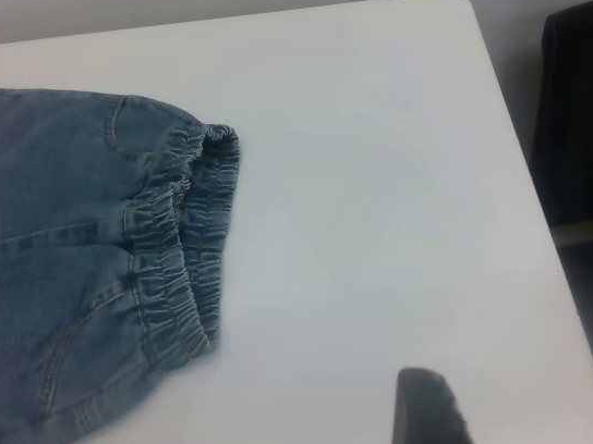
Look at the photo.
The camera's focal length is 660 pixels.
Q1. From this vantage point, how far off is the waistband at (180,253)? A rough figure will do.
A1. 20 in

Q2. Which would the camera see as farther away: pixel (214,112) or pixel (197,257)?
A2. Pixel (214,112)

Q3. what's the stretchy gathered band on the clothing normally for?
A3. It holds the garment snugly around the waist.

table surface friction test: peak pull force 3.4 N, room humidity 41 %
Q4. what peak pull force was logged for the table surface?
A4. 3.4 N

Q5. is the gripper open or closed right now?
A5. I can't tell, only one dark tip shows at the bottom edge.

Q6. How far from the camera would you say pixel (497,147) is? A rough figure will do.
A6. 22 in

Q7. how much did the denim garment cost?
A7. Can't tell from the photo.

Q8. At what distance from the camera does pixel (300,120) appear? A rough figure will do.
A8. 23 in

